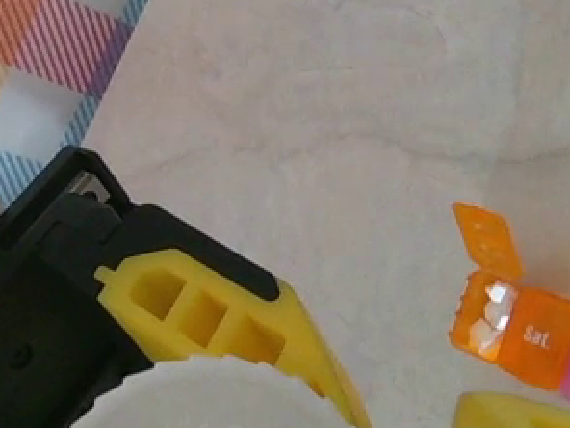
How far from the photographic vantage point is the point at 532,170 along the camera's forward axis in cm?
39.7

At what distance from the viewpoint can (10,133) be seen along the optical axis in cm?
75.4

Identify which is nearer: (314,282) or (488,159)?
(488,159)

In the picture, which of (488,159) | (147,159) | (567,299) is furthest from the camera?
(147,159)

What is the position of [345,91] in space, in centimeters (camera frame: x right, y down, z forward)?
(3.9, -8.0, 49.9)

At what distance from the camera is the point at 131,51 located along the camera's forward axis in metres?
0.708

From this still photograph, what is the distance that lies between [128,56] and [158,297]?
22.90 inches

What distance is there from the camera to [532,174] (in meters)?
0.397

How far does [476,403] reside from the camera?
0.093m

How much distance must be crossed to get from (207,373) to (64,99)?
73.2 cm

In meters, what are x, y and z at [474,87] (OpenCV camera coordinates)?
(0.104, -0.070, 0.432)

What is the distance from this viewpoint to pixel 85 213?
0.574 feet

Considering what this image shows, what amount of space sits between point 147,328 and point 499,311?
0.800ft

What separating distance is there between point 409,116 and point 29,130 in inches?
18.05

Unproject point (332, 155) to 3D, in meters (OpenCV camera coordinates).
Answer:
(0.029, -0.038, 0.495)

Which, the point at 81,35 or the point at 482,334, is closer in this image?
the point at 482,334

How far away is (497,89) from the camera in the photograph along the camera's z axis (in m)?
0.422

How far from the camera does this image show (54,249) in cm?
17.0

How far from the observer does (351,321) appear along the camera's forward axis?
45.4cm

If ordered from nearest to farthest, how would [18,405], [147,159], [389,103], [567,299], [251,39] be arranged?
[18,405] → [567,299] → [389,103] → [251,39] → [147,159]

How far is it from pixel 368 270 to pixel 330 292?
30 millimetres

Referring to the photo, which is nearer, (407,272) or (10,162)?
(407,272)
